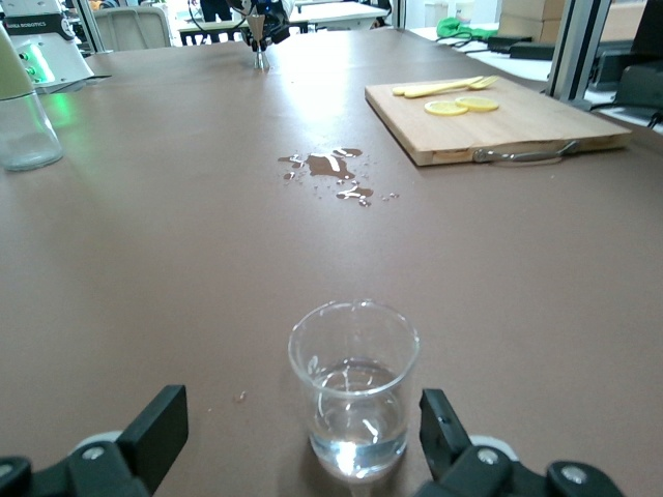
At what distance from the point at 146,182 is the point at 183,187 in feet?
0.170

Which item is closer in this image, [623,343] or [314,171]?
[623,343]

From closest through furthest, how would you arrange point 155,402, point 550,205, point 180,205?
point 155,402 < point 550,205 < point 180,205

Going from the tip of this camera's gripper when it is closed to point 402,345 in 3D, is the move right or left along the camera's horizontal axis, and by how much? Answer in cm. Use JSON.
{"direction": "right", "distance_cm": 4.9}

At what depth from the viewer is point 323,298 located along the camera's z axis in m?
0.261

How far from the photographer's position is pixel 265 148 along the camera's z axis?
50.8 cm

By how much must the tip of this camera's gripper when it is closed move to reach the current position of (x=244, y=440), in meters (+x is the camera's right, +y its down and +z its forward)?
(-0.030, 0.027, 0.018)

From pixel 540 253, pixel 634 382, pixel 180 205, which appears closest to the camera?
pixel 634 382

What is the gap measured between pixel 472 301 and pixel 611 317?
77 mm

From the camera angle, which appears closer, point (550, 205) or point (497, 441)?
point (497, 441)

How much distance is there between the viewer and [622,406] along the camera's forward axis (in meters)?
0.184

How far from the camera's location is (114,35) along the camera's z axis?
2.318 m

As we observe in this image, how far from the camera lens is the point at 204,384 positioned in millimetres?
209

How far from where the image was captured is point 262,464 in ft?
0.565

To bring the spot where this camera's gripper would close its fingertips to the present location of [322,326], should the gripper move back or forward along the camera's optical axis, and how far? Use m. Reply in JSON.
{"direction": "forward", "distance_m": 0.064}

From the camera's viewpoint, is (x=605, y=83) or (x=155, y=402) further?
(x=605, y=83)

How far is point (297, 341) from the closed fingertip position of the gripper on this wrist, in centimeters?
5.6

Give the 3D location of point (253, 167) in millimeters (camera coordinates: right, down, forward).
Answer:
(-93, -95, 460)

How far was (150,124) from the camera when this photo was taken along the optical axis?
25.25 inches

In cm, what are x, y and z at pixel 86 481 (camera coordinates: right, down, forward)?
(-5.7, 5.3, 9.2)

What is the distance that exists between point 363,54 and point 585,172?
0.852 metres

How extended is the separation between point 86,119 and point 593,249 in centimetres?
77.3

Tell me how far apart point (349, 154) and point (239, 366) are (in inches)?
12.44

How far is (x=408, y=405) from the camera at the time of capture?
18.9cm

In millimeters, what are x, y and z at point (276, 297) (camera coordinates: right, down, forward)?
(-38, 31, 265)

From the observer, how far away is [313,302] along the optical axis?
0.848ft

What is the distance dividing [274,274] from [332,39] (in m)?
1.384
